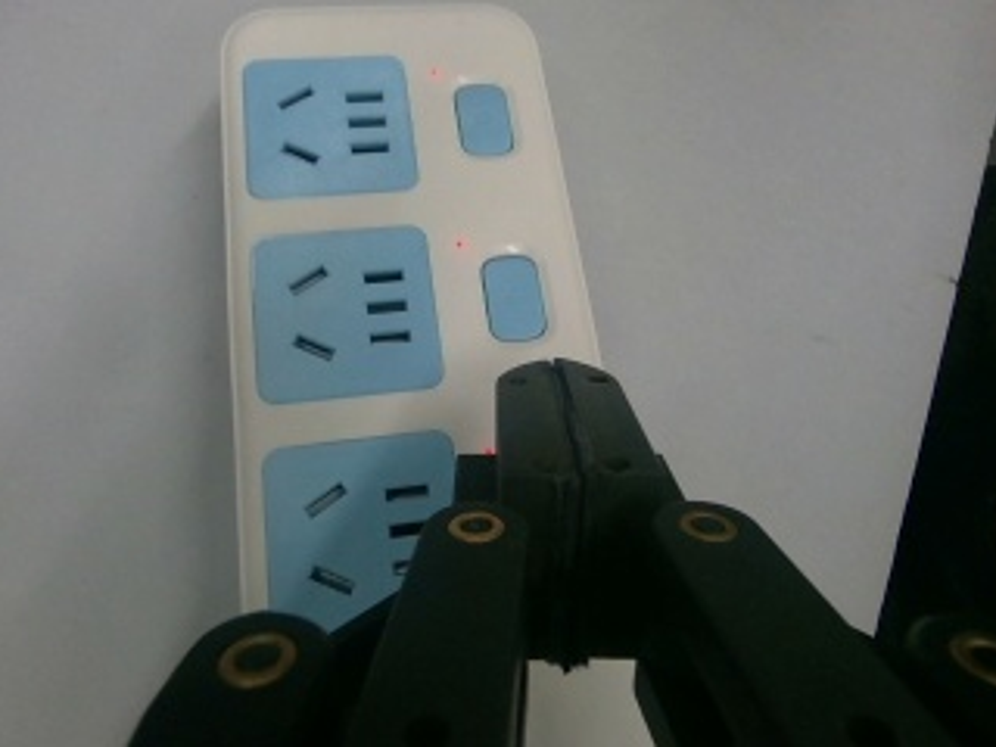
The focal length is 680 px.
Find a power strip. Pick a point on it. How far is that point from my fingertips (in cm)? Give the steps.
Where the fingertips would meet: at (546, 418), depth: about 11.4 cm
Power strip: at (409, 278), depth: about 13.5 cm
Ahead = object depth - fingertip depth = 13.5 - 11.4 = 2.1 cm
Right of the fingertips: about -2.5 cm
Down from the fingertips: about -2.6 cm
Distance = sqrt(ahead^2 + right^2 + down^2) = sqrt(2.1^2 + (-2.5)^2 + (-2.6)^2) = 4.2 cm
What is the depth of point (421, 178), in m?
0.142
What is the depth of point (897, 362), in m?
0.174
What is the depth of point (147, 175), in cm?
16.7
